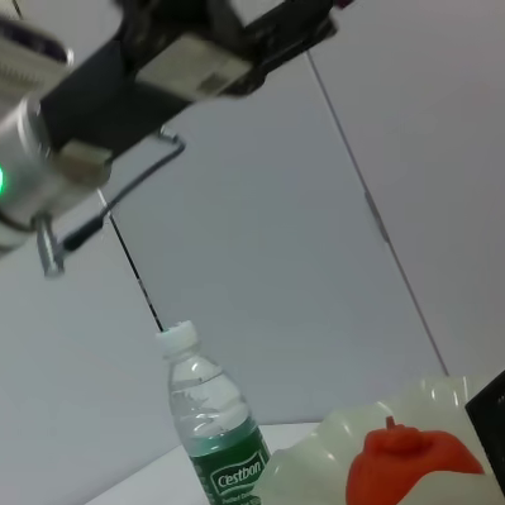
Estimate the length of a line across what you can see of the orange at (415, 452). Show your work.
Actual size ≈ 7.4 cm
Endpoints: (347, 480), (455, 436)
Size in pixels = √((455 − 347)² + (480 − 436)²) = 117 px
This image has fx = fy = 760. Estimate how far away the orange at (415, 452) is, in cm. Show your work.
Distance from the camera = focal length × actual size ÷ size in pixels = 760 × 7.4 ÷ 117 = 48.1 cm
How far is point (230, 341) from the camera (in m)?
0.908
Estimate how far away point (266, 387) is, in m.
0.890
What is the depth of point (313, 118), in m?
0.684
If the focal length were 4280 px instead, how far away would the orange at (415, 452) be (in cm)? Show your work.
Distance from the camera = focal length × actual size ÷ size in pixels = 4280 × 7.4 ÷ 117 = 270.7 cm
